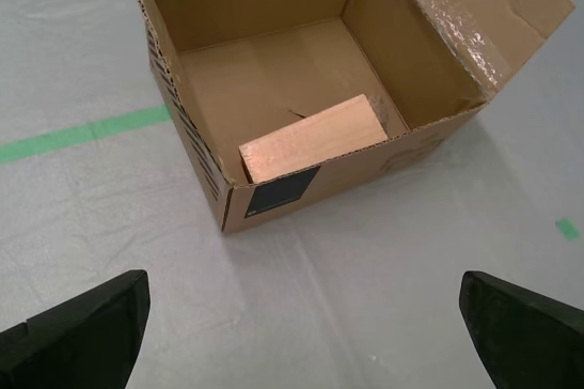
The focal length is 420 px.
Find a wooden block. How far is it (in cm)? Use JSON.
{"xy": [347, 127], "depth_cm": 36.6}
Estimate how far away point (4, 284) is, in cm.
33.8
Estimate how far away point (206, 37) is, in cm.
42.5
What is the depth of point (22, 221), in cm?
35.7
